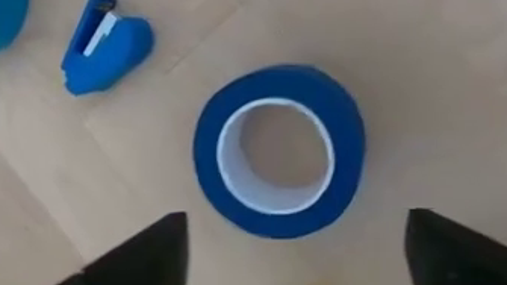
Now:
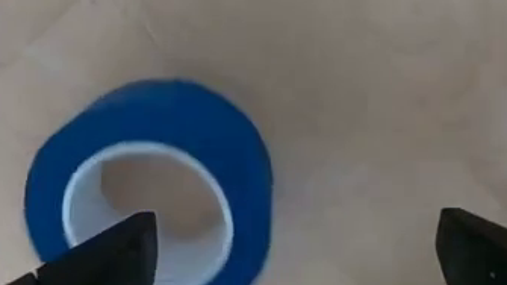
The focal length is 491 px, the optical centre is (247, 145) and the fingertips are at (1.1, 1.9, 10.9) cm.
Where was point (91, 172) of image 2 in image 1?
[240, 119]
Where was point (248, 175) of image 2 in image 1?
[348, 131]
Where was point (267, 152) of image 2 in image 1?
[362, 120]
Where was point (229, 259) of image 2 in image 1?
[330, 189]
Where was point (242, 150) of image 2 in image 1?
[345, 115]
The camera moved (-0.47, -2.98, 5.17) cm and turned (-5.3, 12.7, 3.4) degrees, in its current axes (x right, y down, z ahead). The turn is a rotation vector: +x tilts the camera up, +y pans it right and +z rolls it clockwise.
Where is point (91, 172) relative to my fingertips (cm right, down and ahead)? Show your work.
Same point in image 1: (240, 119)
Lens distortion: small
Without the rotation = (240, 119) rotated by (5.3, -12.7, -3.4) degrees = (125, 75)
Parallax in y = 75 - 172 = -97 px
Pixels from centre = 75 - 145 = -70 px
Depth = (focal length * move down - pixels from centre * move ahead) / parallax = (491 * (-2.98) - (-70) * 5.17) / (-97) = (-1463.18 - (-361.9)) / (-97) = -1101.28 / (-97) = 11.4 cm
Right of the camera = (x - centre x) * depth / focal length = (91 - 247) * 11.4 / 491 = -3.6 cm
Down from the camera = (y - centre y) * depth / focal length = (172 - 145) * 11.4 / 491 = 0.6 cm
Offset = (right, down, depth) - fingertips = (-3.6, 0.6, 11.4) - (1.1, 1.9, 10.9) = (-4.7, -1.3, 0.5) cm
If I closed now, would that point be between the fingertips? maybe
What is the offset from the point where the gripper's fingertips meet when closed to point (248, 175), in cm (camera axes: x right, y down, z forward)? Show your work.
Same point in image 1: (348, 131)
Lens distortion: small
Without the rotation = (348, 131) rotated by (5.3, -12.7, -3.4) degrees = (236, 83)
Parallax in y = 83 - 175 = -92 px
Pixels from centre = 83 - 145 = -62 px
Depth = (focal length * move down - pixels from centre * move ahead) / parallax = (491 * (-2.98) - (-62) * 5.17) / (-92) = (-1463.18 - (-320.54)) / (-92) = -1142.64 / (-92) = 12.4 cm
Right of the camera = (x - centre x) * depth / focal length = (248 - 247) * 12.4 / 491 = 0.0 cm
Down from the camera = (y - centre y) * depth / focal length = (175 - 145) * 12.4 / 491 = 0.8 cm
Offset = (right, down, depth) - fingertips = (0.0, 0.8, 12.4) - (1.1, 1.9, 10.9) = (-1.1, -1.1, 1.5) cm
If I closed now, would that point be between the fingertips? no
